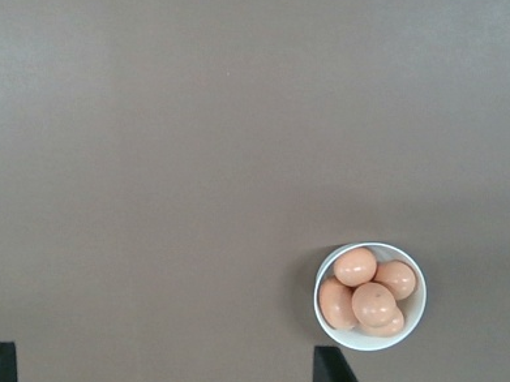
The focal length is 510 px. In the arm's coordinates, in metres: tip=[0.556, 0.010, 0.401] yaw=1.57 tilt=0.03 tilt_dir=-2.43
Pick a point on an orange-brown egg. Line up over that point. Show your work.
Orange-brown egg: at (354, 267)
Spot straight below the gripper: (196, 193)
Error right in the picture ≈ 0.163 m
Error up in the picture ≈ -0.073 m
Picture right, in the arm's axes = (cos(yaw), sin(yaw)) = (cos(1.57), sin(1.57)) = (0.001, 1.000)
Picture up, in the arm's axes = (-sin(yaw), cos(yaw)) = (-1.000, 0.001)
Move = error right × picture right + error up × picture up = 0.163 × (0.001, 1.000) + (-0.073) × (-1.000, 0.001) = (0.073, 0.163) m
Target = tip + move = (0.556, 0.010) + (0.073, 0.163) = (0.629, 0.173) m
Distance to move = √(0.073² + 0.163²) = 0.179 m
Already lined up (within 0.02 m)? 0.179 ≥ 0.02, so no
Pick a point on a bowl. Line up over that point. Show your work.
Bowl: at (354, 339)
Spot straight below the gripper: (196, 193)
Error right in the picture ≈ 0.166 m
Error up in the picture ≈ -0.153 m
Picture right, in the arm's axes = (cos(yaw), sin(yaw)) = (cos(1.57), sin(1.57)) = (0.001, 1.000)
Picture up, in the arm's axes = (-sin(yaw), cos(yaw)) = (-1.000, 0.001)
Move = error right × picture right + error up × picture up = 0.166 × (0.001, 1.000) + (-0.153) × (-1.000, 0.001) = (0.153, 0.166) m
Target = tip + move = (0.556, 0.010) + (0.153, 0.166) = (0.709, 0.176) m
Distance to move = √(0.153² + 0.166²) = 0.226 m
Already lined up (within 0.02 m)? 0.226 ≥ 0.02, so no
